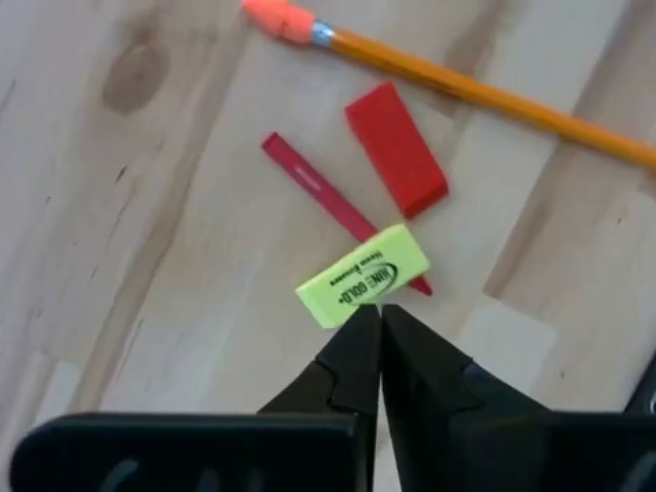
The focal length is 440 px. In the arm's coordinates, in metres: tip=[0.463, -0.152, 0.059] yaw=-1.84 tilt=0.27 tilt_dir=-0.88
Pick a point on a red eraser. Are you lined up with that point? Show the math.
Red eraser: at (377, 115)
Going straight down, the gripper lands at: (347, 280)
Gap right in the image ≈ 0.011 m
Gap up in the image ≈ 0.061 m
Image right, in the arm's axes = (cos(yaw), sin(yaw)) = (cos(-1.84), sin(-1.84)) = (-0.266, -0.964)
Image up, in the arm's axes = (-sin(yaw), cos(yaw)) = (0.964, -0.266)
Move = gap right × image right + gap up × image up = 0.011 × (-0.266, -0.964) + 0.061 × (0.964, -0.266) = (0.056, -0.027) m
New position = tip + move = (0.463, -0.152) + (0.056, -0.027) = (0.519, -0.179) m
Length of the move = √(0.056² + (-0.027)²) = 0.062 m
Lined up (within 0.02 m)? 0.062 ≥ 0.02, so no
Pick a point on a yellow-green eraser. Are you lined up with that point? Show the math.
Yellow-green eraser: at (387, 261)
Going straight down, the gripper lands at: (347, 280)
Gap right in the image ≈ 0.013 m
Gap up in the image ≈ 0.008 m
Image right, in the arm's axes = (cos(yaw), sin(yaw)) = (cos(-1.84), sin(-1.84)) = (-0.266, -0.964)
Image up, in the arm's axes = (-sin(yaw), cos(yaw)) = (0.964, -0.266)
Move = gap right × image right + gap up × image up = 0.013 × (-0.266, -0.964) + 0.008 × (0.964, -0.266) = (0.004, -0.015) m
New position = tip + move = (0.463, -0.152) + (0.004, -0.015) = (0.467, -0.167) m
Length of the move = √(0.004² + (-0.015)²) = 0.016 m
Lined up (within 0.02 m)? 0.016 < 0.02, so yes
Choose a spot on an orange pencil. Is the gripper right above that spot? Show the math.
Orange pencil: at (286, 21)
Going straight down, the gripper lands at: (347, 280)
Gap right in the image ≈ -0.021 m
Gap up in the image ≈ 0.093 m
Image right, in the arm's axes = (cos(yaw), sin(yaw)) = (cos(-1.84), sin(-1.84)) = (-0.266, -0.964)
Image up, in the arm's axes = (-sin(yaw), cos(yaw)) = (0.964, -0.266)
Move = gap right × image right + gap up × image up = -0.021 × (-0.266, -0.964) + 0.093 × (0.964, -0.266) = (0.095, -0.004) m
New position = tip + move = (0.463, -0.152) + (0.095, -0.004) = (0.558, -0.156) m
Length of the move = √(0.095² + (-0.004)²) = 0.095 m
Lined up (within 0.02 m)? 0.095 ≥ 0.02, so no
